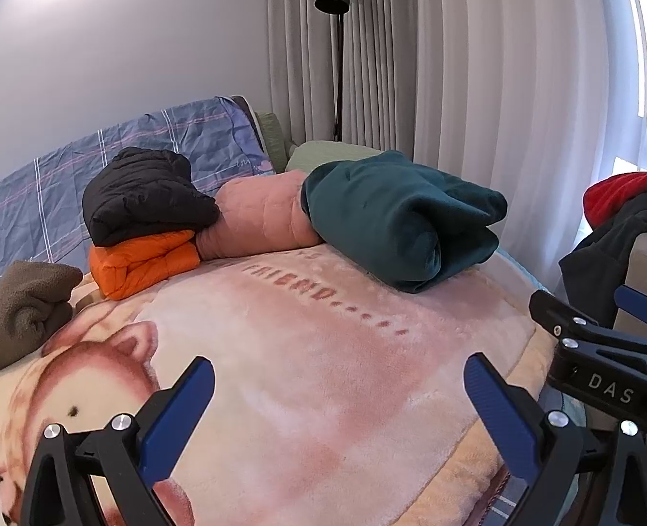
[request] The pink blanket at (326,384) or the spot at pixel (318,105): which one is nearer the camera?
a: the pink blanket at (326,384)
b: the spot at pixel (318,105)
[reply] a
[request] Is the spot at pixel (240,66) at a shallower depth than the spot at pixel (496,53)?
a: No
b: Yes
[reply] a
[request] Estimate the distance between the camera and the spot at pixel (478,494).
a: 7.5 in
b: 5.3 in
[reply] b
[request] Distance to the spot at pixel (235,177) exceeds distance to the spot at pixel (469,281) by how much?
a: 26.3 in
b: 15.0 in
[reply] a
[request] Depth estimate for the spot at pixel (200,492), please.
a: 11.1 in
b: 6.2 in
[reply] b
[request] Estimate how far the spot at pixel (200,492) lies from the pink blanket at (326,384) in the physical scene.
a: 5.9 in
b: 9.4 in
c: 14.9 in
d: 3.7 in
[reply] a
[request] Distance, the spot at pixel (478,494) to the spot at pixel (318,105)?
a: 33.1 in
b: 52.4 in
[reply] b
